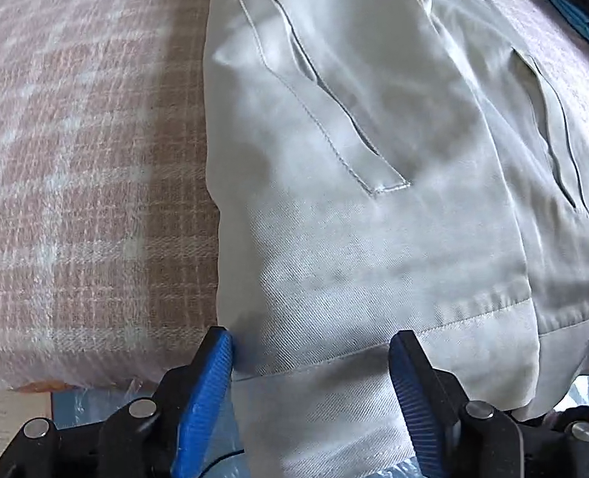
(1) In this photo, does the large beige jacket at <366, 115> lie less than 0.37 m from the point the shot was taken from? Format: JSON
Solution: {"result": true}
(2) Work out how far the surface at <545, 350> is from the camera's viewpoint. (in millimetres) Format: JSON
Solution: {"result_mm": 144}
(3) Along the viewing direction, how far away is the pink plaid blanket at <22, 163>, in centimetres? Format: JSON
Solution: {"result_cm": 15.6}
